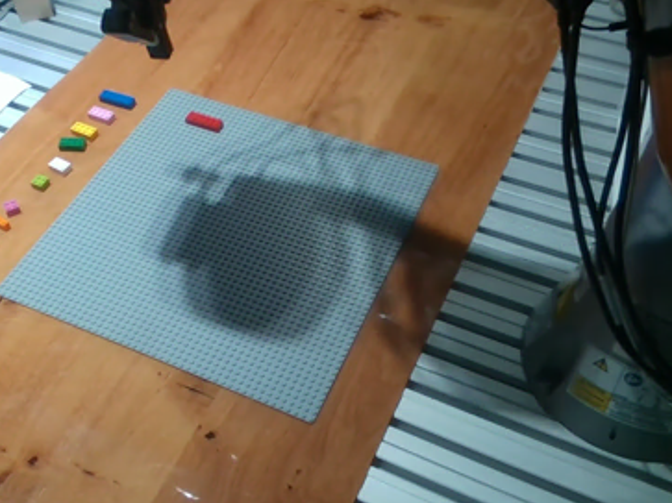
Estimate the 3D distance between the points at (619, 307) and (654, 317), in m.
0.03
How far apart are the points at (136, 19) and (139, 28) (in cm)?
3.9
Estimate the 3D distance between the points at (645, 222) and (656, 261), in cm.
3.3
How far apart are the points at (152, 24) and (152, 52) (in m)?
0.04
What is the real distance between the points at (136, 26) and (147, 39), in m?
0.03
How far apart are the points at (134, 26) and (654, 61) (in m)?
0.44
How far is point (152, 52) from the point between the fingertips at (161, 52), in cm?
2.5
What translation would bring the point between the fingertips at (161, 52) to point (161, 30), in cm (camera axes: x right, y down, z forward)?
0.2, -1.8, -2.0
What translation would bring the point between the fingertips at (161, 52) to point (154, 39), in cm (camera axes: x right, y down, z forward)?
-0.3, -0.5, -3.5
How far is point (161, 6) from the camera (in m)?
0.81
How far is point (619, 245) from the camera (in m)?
0.69
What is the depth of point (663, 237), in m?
0.67
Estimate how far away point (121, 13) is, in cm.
75.1
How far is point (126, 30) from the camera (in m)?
0.75
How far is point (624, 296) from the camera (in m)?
0.69
